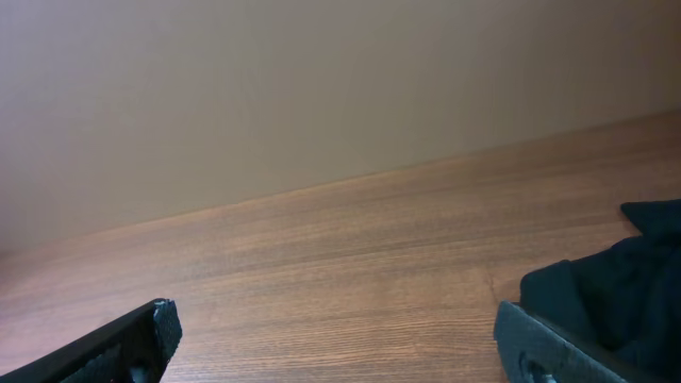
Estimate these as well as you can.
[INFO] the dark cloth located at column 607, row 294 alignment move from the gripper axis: Right 0.207 metres, then down 0.111 metres
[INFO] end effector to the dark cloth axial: 0.136 metres
